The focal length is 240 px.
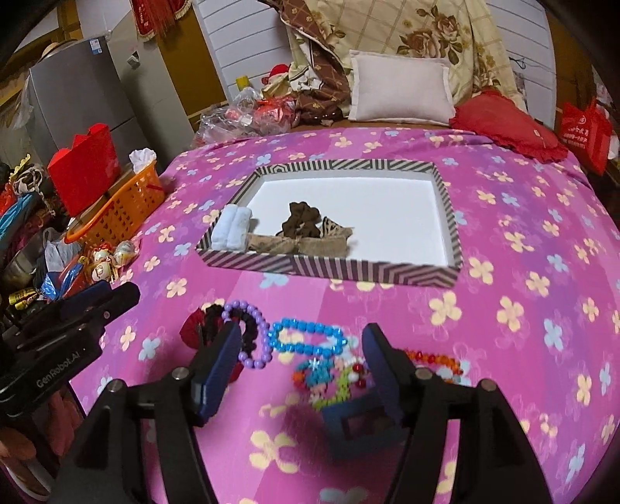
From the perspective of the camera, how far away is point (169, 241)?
0.411 meters

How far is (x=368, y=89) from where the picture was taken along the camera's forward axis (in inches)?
26.81

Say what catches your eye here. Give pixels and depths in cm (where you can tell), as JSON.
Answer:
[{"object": "tan burlap bow", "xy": [299, 244], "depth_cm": 27.4}, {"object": "pink flowered tablecloth", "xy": [504, 271]}, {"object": "black scrunchie", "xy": [212, 316], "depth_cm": 23.9}]

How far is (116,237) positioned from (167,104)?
128.3 cm

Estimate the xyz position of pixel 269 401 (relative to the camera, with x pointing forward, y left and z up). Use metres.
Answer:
(0.189, 0.027, -0.124)

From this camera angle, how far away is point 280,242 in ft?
0.913

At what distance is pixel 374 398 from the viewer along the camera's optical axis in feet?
0.488

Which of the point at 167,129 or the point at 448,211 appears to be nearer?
the point at 448,211

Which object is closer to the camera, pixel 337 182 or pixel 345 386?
pixel 345 386

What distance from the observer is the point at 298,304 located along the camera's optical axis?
0.253 metres

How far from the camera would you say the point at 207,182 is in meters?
0.558

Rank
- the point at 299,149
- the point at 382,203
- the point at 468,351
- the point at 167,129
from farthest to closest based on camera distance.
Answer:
the point at 167,129, the point at 299,149, the point at 382,203, the point at 468,351

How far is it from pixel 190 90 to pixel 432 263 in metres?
1.504

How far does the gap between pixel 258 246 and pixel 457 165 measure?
0.415 meters

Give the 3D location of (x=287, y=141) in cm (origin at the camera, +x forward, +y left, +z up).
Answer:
(62.2, 3.3, 35.9)

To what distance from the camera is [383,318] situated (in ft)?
0.716

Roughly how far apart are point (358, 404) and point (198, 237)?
1.198 ft

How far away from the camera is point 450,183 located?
1.088 feet
